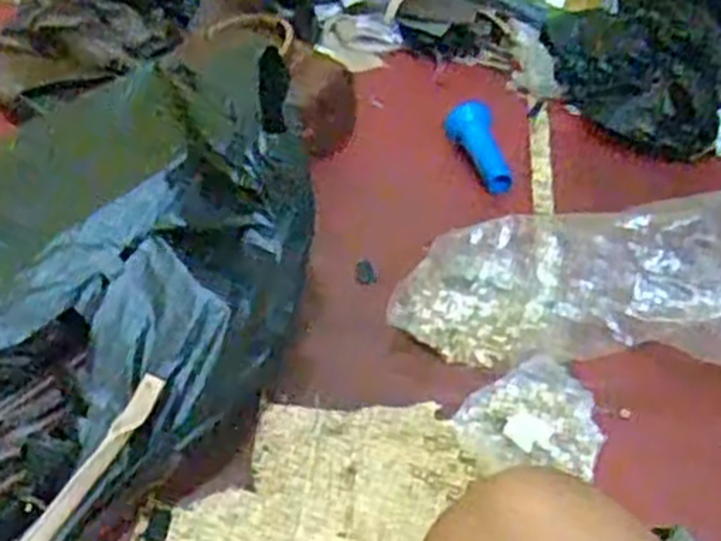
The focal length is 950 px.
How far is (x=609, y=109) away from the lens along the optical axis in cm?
142.0

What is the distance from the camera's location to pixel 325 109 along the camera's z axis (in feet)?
4.285

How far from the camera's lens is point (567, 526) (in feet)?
1.835

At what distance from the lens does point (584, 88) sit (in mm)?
1448

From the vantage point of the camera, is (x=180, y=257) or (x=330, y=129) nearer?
(x=180, y=257)

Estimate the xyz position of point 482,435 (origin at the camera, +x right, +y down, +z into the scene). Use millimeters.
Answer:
(110, 149, 865)

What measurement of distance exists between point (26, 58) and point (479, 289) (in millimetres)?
819

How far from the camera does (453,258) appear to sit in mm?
1014

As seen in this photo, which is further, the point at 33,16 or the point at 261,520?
the point at 33,16

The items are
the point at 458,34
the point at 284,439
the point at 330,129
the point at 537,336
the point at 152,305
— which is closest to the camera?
the point at 152,305

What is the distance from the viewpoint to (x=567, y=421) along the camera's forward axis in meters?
0.850

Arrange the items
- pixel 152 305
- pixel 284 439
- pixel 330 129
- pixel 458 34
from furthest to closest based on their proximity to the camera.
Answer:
1. pixel 458 34
2. pixel 330 129
3. pixel 284 439
4. pixel 152 305

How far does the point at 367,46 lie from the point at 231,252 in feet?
2.579

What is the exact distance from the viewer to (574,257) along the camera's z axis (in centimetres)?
84.9

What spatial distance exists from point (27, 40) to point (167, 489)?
0.889m

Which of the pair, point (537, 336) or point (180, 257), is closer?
point (180, 257)

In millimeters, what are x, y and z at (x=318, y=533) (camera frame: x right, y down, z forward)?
(-35, 213, 772)

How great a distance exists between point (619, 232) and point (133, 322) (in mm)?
433

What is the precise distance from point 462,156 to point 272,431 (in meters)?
0.558

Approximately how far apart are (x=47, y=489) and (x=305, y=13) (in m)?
1.067

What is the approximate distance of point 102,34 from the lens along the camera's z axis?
1394mm

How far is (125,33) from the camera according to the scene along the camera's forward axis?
1384 millimetres

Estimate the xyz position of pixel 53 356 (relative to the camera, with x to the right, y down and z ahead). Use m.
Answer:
(-0.255, 0.071, 0.782)
